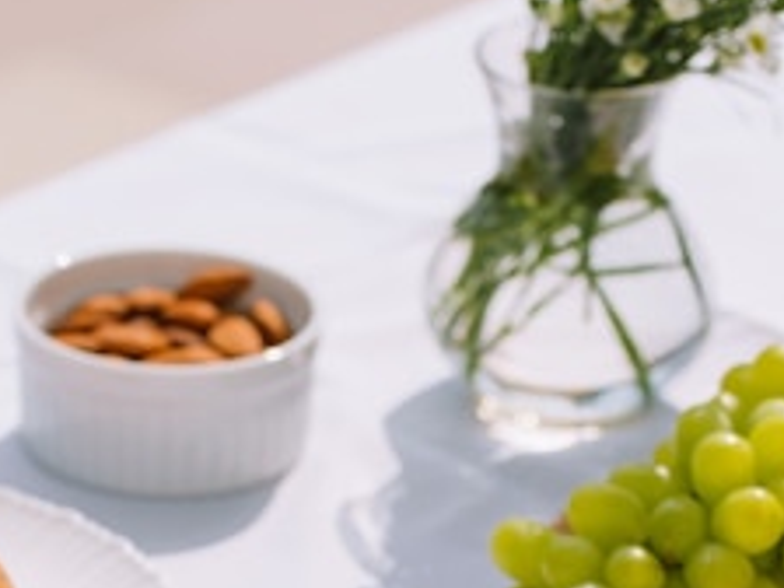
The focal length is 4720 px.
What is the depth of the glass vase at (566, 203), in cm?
140.3
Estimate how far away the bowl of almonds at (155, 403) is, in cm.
136.4
